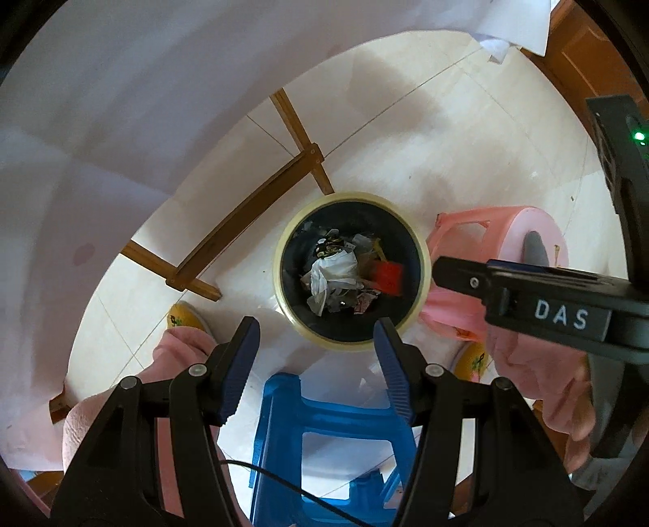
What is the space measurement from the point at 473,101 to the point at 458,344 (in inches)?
36.03

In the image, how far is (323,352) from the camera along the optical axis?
2.100ft

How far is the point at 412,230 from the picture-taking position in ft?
1.217

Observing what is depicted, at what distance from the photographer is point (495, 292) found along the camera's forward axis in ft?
0.284

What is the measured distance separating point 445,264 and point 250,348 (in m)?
0.117

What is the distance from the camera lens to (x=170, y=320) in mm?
609

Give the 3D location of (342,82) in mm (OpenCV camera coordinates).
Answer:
(87, -620, 731)

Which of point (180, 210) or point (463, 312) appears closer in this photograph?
point (463, 312)

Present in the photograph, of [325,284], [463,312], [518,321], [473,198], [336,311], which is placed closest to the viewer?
[518,321]

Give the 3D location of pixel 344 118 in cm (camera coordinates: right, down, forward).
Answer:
(8.6, -44.6, 71.6)

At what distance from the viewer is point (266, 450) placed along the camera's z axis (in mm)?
344

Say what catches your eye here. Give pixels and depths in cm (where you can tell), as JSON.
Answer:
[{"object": "red carton", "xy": [387, 276]}, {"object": "pink stool", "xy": [503, 227], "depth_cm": 34.6}, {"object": "white tablecloth", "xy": [122, 122]}, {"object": "blue plastic stool", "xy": [325, 430], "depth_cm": 42.3}]

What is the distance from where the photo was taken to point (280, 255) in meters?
0.388

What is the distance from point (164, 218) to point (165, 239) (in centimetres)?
7.0

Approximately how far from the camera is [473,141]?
2.319 ft

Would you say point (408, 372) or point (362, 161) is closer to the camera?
point (408, 372)

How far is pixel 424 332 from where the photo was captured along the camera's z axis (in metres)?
0.643

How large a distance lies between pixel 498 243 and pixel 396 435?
1.385ft
